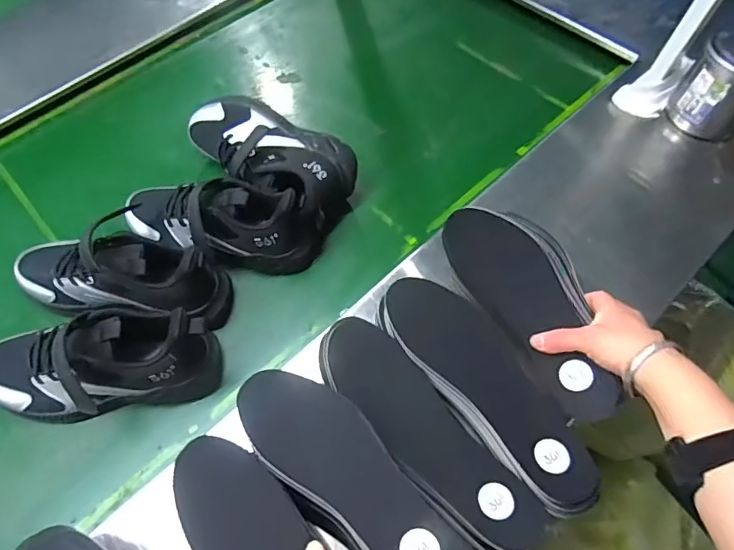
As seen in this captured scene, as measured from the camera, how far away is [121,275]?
19.10 inches

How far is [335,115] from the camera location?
731mm

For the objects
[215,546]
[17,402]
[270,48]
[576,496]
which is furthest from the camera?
[270,48]

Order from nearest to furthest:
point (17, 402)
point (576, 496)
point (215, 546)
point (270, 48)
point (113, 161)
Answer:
1. point (215, 546)
2. point (576, 496)
3. point (17, 402)
4. point (113, 161)
5. point (270, 48)

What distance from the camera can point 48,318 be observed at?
0.544 meters

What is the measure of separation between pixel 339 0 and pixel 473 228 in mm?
556

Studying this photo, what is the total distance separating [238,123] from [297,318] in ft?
0.821

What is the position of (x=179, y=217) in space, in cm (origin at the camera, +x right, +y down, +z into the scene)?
(-21.8, -6.7, 55.2)

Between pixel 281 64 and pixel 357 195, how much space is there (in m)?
0.281

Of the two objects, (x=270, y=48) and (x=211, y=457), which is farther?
(x=270, y=48)

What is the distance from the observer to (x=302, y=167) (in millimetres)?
574

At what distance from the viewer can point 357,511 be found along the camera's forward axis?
36.2 cm

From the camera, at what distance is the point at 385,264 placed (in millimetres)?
608

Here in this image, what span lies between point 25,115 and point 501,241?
2.244 ft

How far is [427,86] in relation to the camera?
0.748 metres

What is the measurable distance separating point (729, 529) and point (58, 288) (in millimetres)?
600

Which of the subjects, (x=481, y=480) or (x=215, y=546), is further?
(x=481, y=480)

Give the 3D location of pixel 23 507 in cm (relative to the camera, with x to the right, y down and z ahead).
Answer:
(-34.4, 23.3, 46.1)

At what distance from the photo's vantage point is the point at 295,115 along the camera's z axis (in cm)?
72.7

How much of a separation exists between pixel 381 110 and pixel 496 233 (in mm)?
301

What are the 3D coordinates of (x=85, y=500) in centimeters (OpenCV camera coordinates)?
(-29.4, 23.6, 48.8)

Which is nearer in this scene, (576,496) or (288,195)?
(576,496)

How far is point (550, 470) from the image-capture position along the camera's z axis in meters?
0.423
